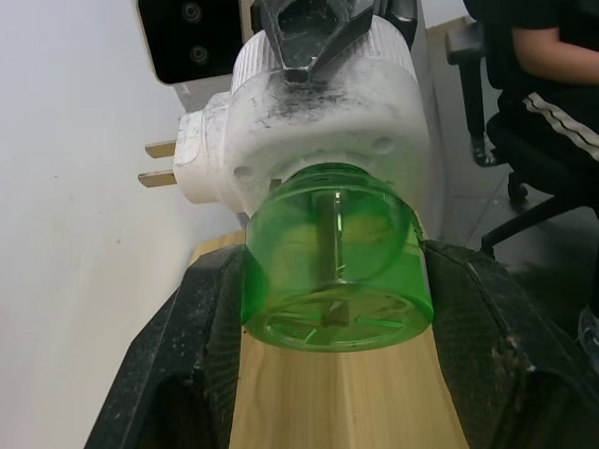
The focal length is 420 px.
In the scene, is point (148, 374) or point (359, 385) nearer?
point (148, 374)

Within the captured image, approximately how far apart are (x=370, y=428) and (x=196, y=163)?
0.24m

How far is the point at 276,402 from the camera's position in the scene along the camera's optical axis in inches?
12.71

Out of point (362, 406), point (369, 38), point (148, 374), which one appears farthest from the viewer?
point (362, 406)

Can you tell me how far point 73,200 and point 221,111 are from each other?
1.082ft

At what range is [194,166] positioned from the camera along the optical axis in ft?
0.36

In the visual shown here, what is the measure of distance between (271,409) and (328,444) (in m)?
0.06

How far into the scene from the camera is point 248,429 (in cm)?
31.2

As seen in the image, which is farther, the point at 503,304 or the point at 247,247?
the point at 247,247

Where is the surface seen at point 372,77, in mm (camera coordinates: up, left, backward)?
(35, -17, -101)

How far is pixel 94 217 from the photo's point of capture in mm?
401

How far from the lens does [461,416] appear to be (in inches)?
3.09

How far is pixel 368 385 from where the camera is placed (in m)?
0.30

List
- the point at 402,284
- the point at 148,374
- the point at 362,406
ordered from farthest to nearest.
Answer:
the point at 362,406, the point at 402,284, the point at 148,374

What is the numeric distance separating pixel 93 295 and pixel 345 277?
35.2 cm

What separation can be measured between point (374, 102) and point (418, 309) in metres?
0.05

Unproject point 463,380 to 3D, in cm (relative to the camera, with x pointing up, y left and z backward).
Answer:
(-2.9, -3.0, -7.7)

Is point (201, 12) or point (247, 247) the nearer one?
point (247, 247)

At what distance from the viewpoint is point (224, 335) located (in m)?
0.07

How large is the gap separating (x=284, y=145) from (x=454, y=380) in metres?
0.06

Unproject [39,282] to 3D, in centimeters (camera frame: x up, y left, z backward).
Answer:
(-4.4, 19.8, -31.9)

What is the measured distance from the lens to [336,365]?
331 millimetres

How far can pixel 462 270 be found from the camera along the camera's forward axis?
7.9 centimetres
